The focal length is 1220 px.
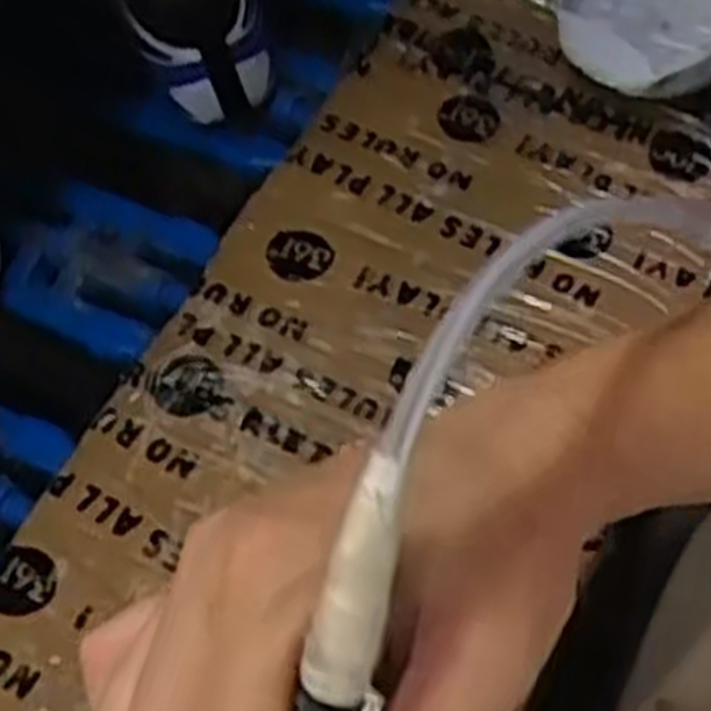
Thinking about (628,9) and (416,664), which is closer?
(416,664)

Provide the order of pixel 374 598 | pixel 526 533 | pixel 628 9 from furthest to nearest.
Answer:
pixel 628 9 > pixel 526 533 > pixel 374 598

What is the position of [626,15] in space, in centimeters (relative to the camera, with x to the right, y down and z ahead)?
(15.2, -19.1, 67.9)

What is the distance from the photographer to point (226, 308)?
24.28 inches

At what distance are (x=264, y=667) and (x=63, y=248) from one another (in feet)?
1.642

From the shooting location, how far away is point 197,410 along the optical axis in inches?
23.30

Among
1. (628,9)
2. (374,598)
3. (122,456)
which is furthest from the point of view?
(628,9)

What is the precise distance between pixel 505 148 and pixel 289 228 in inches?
4.86

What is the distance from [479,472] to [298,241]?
37.6cm

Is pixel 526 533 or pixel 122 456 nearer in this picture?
pixel 526 533

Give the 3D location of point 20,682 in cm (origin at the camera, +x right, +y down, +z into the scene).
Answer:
(-14.0, 13.9, 53.2)

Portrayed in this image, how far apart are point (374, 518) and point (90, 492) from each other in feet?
1.211

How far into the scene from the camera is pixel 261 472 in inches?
22.50

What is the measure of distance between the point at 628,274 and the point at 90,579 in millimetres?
295

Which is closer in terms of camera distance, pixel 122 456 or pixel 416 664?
pixel 416 664

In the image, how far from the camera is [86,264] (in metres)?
0.693

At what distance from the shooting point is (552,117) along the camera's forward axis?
66.2 centimetres

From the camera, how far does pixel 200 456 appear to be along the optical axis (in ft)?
1.897

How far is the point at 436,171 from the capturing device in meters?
0.649

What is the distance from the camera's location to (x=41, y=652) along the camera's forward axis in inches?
21.18

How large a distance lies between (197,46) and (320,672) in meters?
0.505

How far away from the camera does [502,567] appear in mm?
260

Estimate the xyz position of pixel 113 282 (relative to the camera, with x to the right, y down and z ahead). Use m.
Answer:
(-0.129, -0.039, 0.688)
